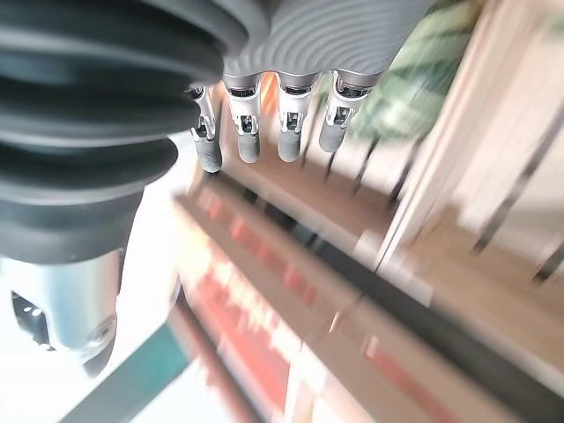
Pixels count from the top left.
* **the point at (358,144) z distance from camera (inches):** 22.7
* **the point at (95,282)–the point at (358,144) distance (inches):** 22.7
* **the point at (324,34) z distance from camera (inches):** 2.7
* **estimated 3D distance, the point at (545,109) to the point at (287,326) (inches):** 17.8
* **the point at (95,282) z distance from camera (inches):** 3.3
